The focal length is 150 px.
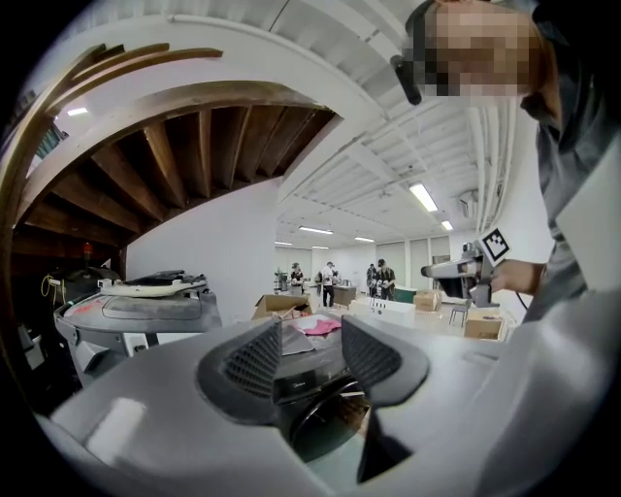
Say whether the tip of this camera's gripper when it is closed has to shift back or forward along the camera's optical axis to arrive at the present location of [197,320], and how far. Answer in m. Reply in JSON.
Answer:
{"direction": "forward", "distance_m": 0.306}

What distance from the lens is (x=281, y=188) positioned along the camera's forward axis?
2108 millimetres

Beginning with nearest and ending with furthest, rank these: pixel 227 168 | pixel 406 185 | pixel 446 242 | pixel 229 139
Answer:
1. pixel 229 139
2. pixel 227 168
3. pixel 406 185
4. pixel 446 242

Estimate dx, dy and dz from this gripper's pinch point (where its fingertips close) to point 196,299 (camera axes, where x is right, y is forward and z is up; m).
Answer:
(-0.515, 0.414, -0.175)

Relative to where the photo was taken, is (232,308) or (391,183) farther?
(391,183)

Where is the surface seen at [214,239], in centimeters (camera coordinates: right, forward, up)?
(-109.7, 147.5, 9.3)

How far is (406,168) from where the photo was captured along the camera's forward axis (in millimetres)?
1750

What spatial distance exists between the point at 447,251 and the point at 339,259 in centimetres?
421.2

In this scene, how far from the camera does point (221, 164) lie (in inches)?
42.34

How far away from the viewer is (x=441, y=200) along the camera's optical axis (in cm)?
244.3

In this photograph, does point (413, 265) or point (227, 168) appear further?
point (413, 265)

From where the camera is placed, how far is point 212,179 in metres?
1.275

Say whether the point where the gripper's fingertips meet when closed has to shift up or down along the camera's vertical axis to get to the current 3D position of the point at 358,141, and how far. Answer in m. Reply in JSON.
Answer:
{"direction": "up", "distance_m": 1.024}

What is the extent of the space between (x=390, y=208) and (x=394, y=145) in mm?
1937

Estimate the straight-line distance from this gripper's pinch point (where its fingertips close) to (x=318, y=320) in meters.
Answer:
0.944

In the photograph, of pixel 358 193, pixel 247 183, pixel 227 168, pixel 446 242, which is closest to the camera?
pixel 227 168

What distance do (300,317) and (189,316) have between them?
0.755m

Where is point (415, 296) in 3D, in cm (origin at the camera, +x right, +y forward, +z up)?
(339.2, 406.7, -161.0)

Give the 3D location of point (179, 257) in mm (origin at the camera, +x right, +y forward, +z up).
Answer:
(-1416, 1239, -110)

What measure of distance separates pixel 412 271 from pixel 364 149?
5.283 meters

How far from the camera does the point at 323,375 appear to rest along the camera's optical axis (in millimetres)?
445

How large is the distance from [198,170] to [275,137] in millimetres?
739

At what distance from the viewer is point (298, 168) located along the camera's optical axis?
63.64 inches

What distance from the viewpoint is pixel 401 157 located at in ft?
5.135

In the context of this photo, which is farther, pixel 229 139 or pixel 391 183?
pixel 391 183

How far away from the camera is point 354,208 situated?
3319mm

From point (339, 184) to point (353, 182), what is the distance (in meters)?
0.258
